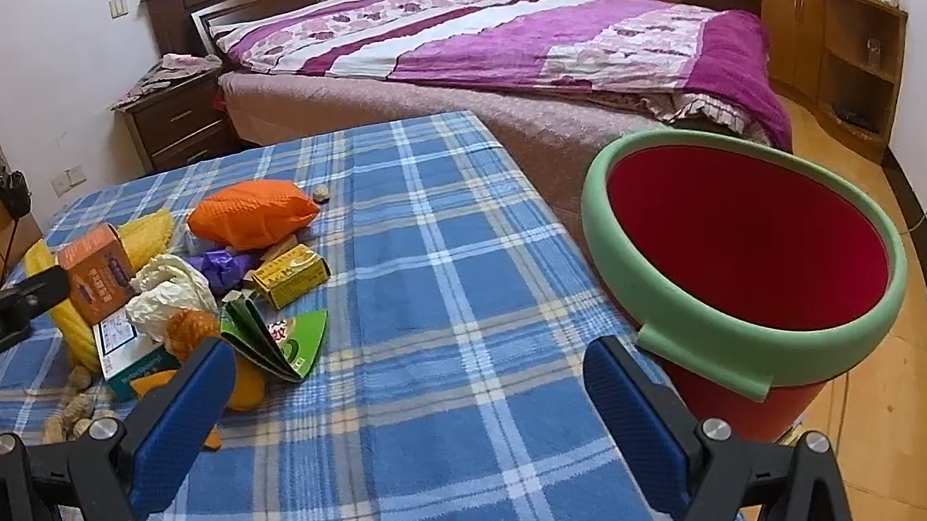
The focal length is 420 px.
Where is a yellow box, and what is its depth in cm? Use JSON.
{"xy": [296, 270], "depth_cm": 25.0}
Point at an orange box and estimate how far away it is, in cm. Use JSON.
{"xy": [98, 264], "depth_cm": 21.9}
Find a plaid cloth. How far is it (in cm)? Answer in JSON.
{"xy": [442, 479], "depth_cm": 14.7}
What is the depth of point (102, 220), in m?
0.405
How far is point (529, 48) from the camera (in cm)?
82.6
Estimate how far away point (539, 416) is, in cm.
16.4
